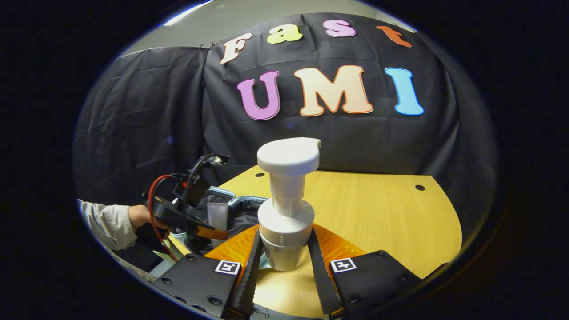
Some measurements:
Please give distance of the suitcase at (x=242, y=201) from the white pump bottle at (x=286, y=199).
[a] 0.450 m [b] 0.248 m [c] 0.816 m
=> a
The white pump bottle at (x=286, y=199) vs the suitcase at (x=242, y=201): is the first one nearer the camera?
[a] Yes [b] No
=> a
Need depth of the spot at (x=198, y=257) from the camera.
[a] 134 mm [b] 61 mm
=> b
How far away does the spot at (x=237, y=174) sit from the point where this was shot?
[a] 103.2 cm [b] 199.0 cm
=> a
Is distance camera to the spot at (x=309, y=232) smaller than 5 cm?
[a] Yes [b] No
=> b
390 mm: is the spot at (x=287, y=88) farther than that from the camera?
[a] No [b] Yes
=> b
